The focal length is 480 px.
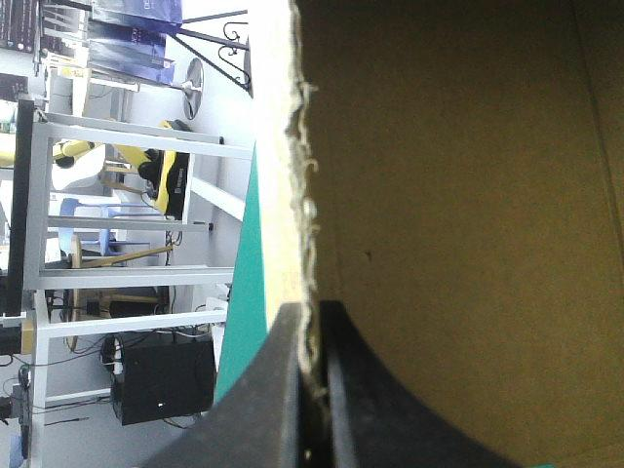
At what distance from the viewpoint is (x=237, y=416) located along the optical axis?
0.071m

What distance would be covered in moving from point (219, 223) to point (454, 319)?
2.826 m

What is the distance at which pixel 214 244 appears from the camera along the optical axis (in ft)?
9.748

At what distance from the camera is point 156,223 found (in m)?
3.129

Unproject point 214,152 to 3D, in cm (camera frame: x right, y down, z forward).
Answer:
(-40.2, -24.8, 207.4)

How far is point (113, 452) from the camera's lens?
91.50 inches

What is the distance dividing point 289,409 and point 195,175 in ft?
10.214

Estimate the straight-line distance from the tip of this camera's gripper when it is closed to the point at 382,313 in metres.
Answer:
0.038

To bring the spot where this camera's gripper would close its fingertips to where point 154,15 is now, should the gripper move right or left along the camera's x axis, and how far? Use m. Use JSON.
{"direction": "left", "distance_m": 0.656}

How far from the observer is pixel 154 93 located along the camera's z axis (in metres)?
4.097

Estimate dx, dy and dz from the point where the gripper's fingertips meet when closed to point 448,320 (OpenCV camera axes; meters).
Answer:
(0.044, 0.005, 0.038)

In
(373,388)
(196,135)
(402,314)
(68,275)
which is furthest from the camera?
(196,135)

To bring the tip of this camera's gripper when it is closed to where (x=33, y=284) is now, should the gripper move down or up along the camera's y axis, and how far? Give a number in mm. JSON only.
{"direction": "down", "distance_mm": 236}

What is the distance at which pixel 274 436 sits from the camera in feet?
0.214

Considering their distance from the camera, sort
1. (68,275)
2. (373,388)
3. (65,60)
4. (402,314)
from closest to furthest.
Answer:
(373,388)
(402,314)
(68,275)
(65,60)

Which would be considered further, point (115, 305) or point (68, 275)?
point (115, 305)

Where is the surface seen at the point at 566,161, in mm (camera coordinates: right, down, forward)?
(98, -19, 185)

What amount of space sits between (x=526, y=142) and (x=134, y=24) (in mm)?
2230

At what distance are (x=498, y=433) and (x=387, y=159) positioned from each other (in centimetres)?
9.7

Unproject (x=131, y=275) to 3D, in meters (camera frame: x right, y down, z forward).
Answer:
(-0.726, 0.268, 1.984)

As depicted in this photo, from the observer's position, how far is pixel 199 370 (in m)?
2.193

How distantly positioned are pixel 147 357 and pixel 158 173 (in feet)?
5.470

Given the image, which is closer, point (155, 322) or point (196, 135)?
point (155, 322)

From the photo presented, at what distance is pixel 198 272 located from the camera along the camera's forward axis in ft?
6.930

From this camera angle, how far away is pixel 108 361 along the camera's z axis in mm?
2112

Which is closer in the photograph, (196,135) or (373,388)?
(373,388)

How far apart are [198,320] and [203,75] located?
1896 millimetres
